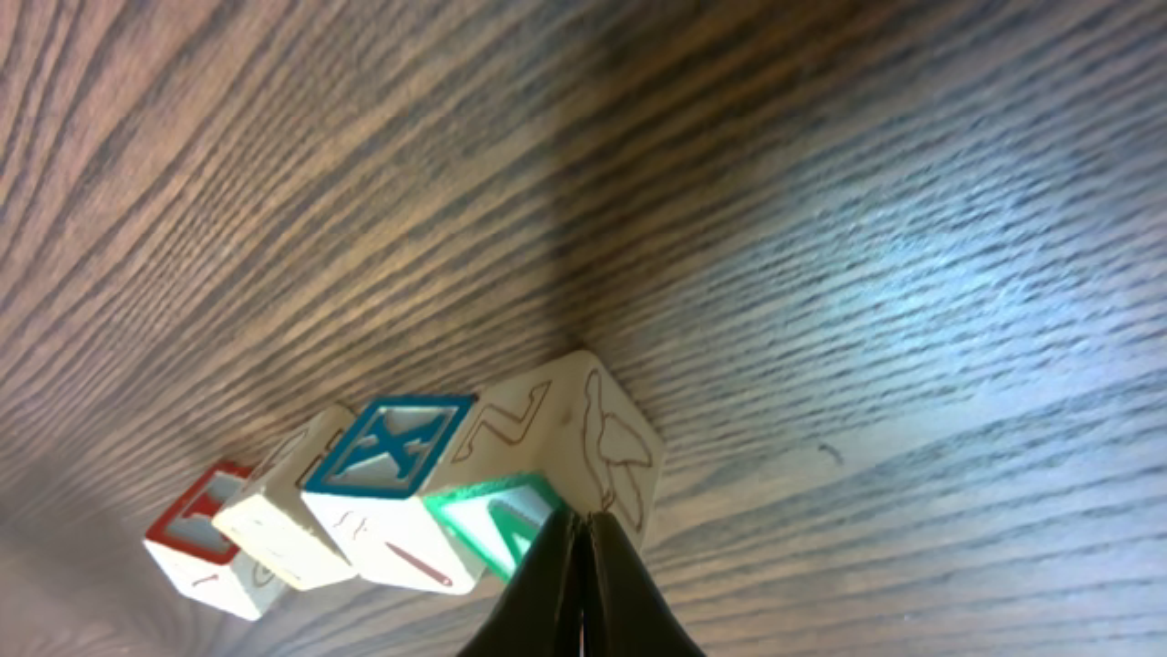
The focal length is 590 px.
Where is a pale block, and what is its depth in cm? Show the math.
Position in the image: (221, 577)
Edge pixels: (182, 497), (277, 597)
Size in the image = sqrt((277 - 182)^2 + (597 - 497)^2) = 138 px
Physical size: about 4.2 cm
Depth = focal length * physical size / size in the image = 590 * 4.2 / 138 = 18.0 cm
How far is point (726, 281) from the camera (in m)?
0.096
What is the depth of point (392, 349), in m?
0.131
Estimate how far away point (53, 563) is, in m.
0.319
